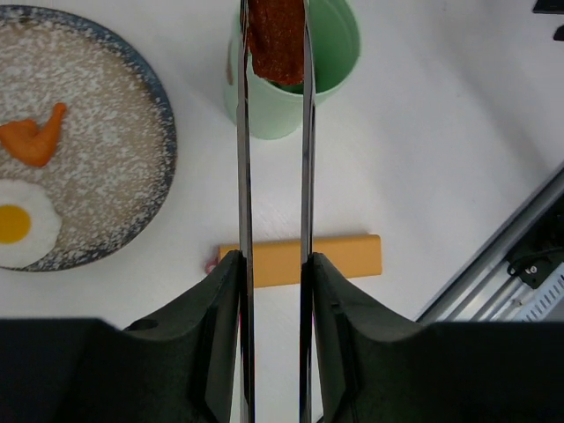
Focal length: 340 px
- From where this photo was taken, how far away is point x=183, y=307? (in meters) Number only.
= 0.086
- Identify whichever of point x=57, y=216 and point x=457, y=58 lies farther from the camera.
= point x=457, y=58
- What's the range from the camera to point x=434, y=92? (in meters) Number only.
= 0.472
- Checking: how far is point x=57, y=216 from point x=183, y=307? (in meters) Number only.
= 0.351
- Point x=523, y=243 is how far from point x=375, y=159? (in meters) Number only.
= 0.259
